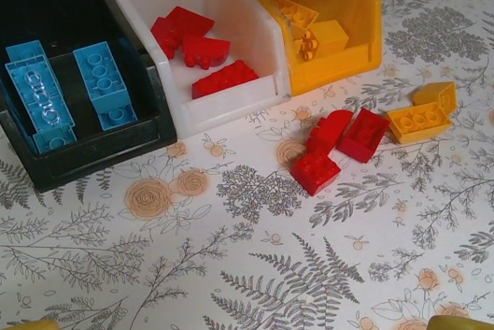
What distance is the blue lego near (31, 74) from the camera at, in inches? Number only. 12.2
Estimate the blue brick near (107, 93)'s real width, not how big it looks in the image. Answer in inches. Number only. 1.2
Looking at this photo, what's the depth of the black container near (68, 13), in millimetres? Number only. 351
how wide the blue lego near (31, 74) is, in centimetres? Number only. 3.1
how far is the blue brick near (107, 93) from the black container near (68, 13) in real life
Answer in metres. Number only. 0.111
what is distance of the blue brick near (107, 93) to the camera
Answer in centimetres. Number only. 31.3
